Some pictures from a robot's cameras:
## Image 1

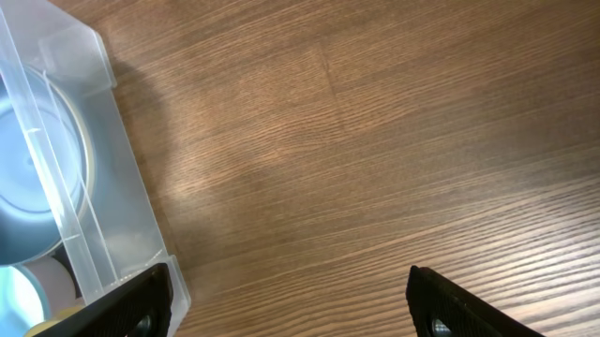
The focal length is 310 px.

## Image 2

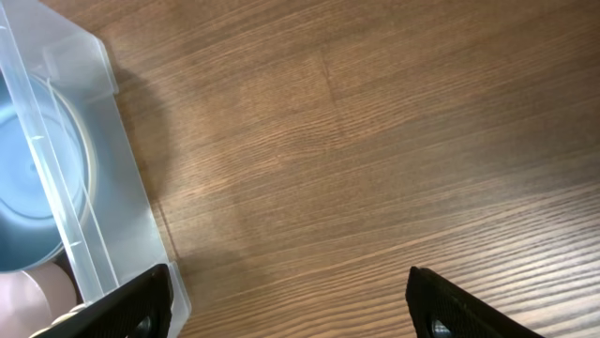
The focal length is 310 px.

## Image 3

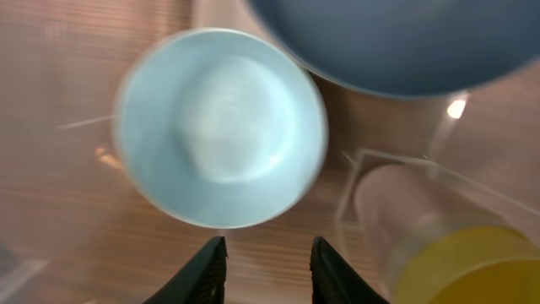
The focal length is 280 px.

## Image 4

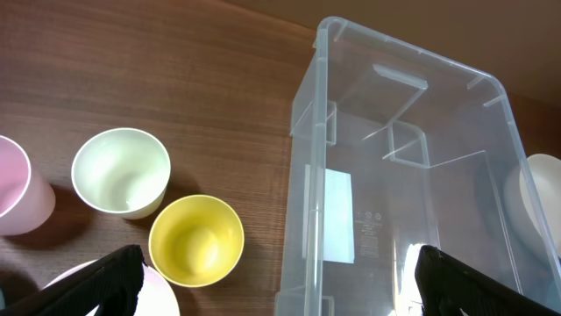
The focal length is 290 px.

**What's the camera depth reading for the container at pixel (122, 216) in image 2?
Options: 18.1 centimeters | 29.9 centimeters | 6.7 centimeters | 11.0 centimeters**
29.9 centimeters

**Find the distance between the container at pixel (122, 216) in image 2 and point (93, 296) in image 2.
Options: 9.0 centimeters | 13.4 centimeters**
9.0 centimeters

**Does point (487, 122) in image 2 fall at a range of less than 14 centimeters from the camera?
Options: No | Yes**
No

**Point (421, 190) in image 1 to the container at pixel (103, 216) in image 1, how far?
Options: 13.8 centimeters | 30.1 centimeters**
30.1 centimeters

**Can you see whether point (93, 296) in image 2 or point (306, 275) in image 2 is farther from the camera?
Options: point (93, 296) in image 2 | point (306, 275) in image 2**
point (306, 275) in image 2

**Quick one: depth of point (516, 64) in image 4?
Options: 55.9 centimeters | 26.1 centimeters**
55.9 centimeters

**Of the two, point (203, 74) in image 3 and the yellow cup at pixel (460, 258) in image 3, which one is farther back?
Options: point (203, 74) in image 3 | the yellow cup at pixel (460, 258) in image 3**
point (203, 74) in image 3

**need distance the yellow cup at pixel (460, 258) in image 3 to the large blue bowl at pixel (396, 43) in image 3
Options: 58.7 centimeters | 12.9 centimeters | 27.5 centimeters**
12.9 centimeters

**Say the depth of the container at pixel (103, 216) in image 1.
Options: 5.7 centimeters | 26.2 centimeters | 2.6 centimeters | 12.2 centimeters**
26.2 centimeters

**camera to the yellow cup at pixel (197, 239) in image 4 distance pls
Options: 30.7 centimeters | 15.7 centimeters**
30.7 centimeters

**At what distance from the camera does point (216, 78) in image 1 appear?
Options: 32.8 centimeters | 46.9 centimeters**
32.8 centimeters

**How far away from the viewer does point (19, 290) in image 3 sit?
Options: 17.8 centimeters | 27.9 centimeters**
27.9 centimeters

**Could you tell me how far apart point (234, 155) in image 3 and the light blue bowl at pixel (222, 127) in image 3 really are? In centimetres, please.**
2.4 centimeters.

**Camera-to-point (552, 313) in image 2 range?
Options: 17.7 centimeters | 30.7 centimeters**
30.7 centimeters

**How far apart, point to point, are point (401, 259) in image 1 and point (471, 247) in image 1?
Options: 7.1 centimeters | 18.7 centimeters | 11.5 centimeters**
7.1 centimeters

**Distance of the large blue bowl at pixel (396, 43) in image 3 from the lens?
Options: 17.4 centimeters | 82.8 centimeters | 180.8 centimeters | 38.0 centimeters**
17.4 centimeters

